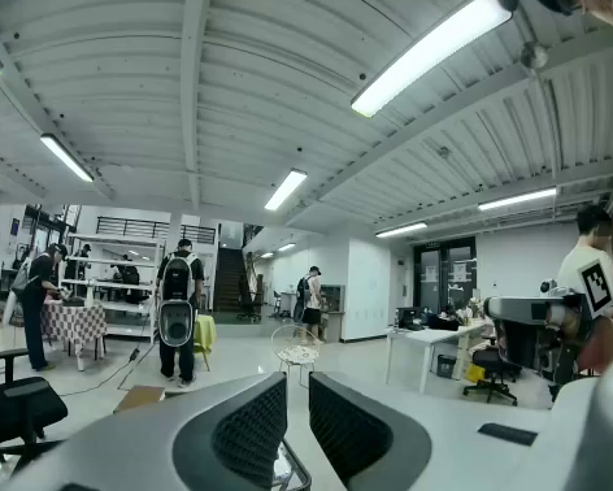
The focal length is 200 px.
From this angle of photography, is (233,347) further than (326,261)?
No

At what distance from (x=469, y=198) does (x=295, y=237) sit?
425.5 centimetres

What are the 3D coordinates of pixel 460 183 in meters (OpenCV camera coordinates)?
(2.439, -1.058, 2.678)

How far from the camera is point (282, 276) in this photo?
655.1 centimetres

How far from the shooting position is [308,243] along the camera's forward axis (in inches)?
230.21

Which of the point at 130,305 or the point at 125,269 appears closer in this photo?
the point at 130,305

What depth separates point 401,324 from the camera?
81.48 inches

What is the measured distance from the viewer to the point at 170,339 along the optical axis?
1504mm

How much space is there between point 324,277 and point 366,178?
285.2 cm

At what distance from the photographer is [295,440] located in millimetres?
1086

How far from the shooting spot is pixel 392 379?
216.0cm

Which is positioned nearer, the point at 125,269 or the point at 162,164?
the point at 162,164

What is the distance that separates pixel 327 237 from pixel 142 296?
4.749 m

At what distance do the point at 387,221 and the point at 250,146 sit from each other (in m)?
3.410

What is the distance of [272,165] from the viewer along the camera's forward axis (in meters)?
2.756

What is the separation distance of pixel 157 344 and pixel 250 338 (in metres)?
1.807

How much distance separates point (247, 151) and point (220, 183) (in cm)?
107.8

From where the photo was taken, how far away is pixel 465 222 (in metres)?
3.659

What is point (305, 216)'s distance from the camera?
4471mm

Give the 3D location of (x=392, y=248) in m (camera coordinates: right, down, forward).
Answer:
(2.345, 0.048, 5.111)

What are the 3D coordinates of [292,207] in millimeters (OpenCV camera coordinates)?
(-289, -825, 4195)

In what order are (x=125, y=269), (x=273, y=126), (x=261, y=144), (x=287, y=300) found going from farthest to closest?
(x=287, y=300) → (x=125, y=269) → (x=261, y=144) → (x=273, y=126)

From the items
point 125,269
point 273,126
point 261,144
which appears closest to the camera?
point 273,126
